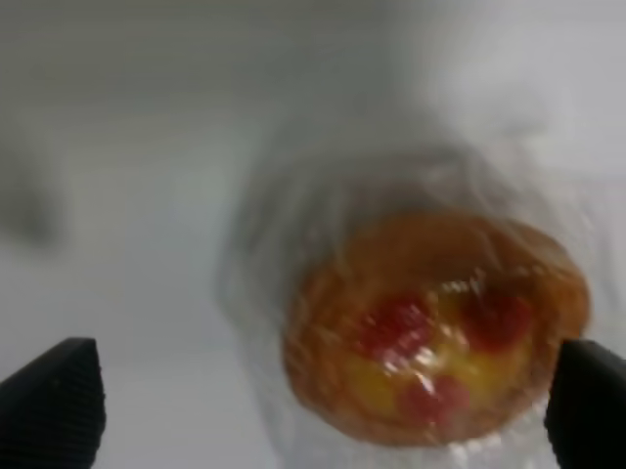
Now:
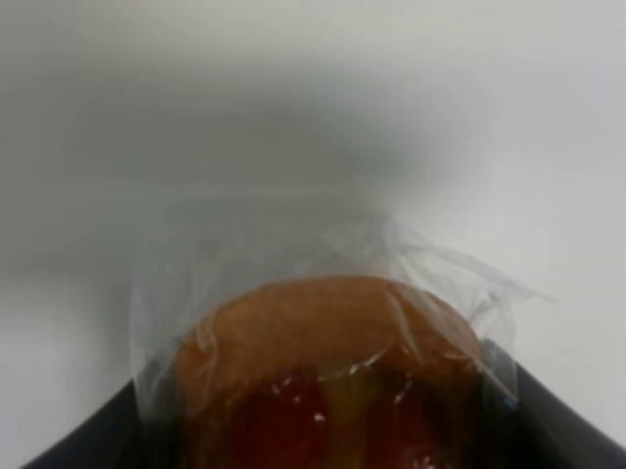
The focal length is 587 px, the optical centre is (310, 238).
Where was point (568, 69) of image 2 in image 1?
out of view
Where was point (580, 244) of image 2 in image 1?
out of view
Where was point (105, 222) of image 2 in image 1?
[256, 220]
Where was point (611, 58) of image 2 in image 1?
out of view
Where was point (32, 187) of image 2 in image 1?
[190, 188]
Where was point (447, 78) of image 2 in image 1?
[618, 88]
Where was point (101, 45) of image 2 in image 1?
[271, 53]
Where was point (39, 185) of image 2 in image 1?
[196, 186]
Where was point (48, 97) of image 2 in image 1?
[212, 104]
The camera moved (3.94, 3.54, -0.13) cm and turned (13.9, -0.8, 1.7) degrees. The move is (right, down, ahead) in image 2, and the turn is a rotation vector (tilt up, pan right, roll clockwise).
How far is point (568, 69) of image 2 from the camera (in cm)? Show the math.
In image 1: out of view, so can't triangulate
Estimated depth ≈ 14.3 cm
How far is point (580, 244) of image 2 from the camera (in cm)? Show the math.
In image 1: out of view, so can't triangulate
Estimated depth ≈ 15.8 cm
